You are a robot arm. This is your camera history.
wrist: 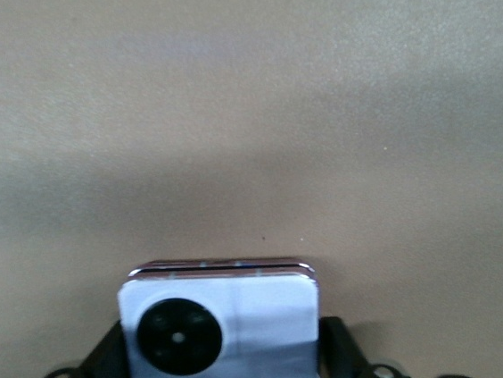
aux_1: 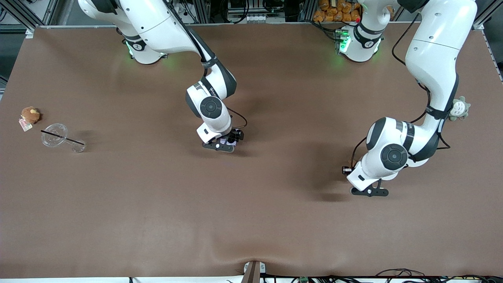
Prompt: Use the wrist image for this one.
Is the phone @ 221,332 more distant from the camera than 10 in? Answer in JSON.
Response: {"estimate": false}

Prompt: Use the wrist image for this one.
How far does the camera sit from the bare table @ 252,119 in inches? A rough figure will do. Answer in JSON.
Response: {"estimate_in": 5}

